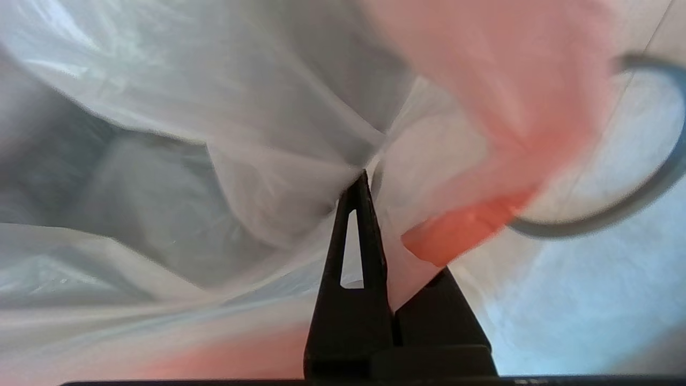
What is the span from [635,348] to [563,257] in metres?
0.39

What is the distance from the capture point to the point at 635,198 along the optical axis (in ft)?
1.65

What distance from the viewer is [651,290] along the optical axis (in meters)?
0.65

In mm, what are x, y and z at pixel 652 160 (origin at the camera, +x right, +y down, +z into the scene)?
(427, -46, 472)

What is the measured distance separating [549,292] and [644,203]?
0.23 m

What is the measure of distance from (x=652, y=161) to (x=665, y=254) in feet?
0.76

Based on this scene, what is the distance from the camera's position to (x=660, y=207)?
527 mm

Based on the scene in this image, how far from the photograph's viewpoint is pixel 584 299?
655 millimetres

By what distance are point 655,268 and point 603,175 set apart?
0.28 m

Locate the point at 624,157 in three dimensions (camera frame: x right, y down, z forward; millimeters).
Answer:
(383, -50, 467)

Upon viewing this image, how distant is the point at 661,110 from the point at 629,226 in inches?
8.16

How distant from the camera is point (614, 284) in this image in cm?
63.4

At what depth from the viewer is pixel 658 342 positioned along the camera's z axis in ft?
2.44

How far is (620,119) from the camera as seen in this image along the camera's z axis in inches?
16.92

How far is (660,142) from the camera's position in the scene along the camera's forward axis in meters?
0.46

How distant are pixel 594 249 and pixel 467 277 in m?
0.22

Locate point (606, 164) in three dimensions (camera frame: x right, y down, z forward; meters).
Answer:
(0.364, -0.040, 0.473)

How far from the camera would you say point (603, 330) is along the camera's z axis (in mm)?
719
